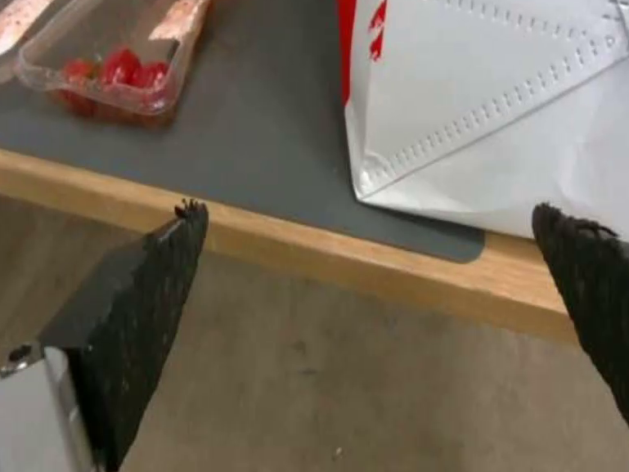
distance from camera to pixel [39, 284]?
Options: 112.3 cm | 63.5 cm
112.3 cm
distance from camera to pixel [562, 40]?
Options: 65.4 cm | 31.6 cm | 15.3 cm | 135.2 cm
15.3 cm
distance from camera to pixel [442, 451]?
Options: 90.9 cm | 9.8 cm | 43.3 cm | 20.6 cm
90.9 cm
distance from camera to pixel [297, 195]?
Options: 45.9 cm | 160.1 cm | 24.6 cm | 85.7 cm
24.6 cm
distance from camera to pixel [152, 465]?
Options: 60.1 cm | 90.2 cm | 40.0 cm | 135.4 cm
90.2 cm
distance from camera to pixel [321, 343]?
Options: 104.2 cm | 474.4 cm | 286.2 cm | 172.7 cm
104.2 cm
